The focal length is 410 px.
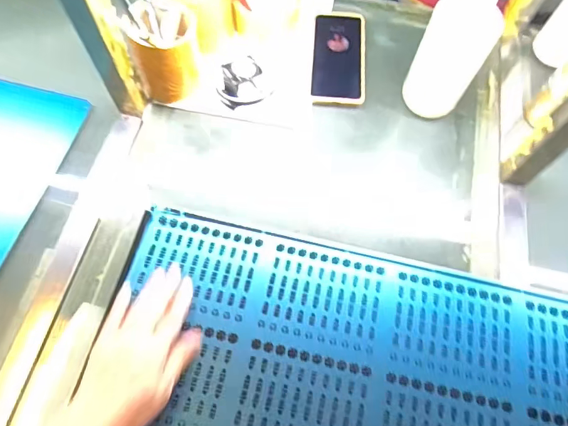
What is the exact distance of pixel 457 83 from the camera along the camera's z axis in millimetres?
507

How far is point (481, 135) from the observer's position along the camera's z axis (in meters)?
0.550

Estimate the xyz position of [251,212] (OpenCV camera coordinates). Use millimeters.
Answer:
(-39, 0, 493)

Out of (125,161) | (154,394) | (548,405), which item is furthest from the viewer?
(125,161)

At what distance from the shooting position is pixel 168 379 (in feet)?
1.264

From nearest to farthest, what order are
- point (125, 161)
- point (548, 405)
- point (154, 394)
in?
point (154, 394) < point (548, 405) < point (125, 161)

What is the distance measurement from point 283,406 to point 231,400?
5.1cm

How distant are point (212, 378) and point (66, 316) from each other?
0.176 meters

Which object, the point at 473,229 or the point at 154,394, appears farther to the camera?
the point at 473,229

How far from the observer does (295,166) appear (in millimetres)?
532

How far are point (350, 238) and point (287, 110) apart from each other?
0.666ft

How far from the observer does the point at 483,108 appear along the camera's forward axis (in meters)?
0.566

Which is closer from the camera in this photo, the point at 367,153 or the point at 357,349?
the point at 357,349

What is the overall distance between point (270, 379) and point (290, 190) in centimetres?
22.3

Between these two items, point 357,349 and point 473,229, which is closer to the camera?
point 357,349

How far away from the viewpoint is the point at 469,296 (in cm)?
45.5

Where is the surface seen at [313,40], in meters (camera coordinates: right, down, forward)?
(0.043, -0.257, 0.604)

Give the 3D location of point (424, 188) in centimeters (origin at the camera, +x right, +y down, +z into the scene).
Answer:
(17.7, -3.1, 51.4)

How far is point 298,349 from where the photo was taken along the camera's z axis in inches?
16.71

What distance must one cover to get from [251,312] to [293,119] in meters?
0.268

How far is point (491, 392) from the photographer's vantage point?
16.34 inches

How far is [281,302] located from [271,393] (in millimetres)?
92

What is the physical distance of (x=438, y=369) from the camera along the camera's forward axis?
422 mm
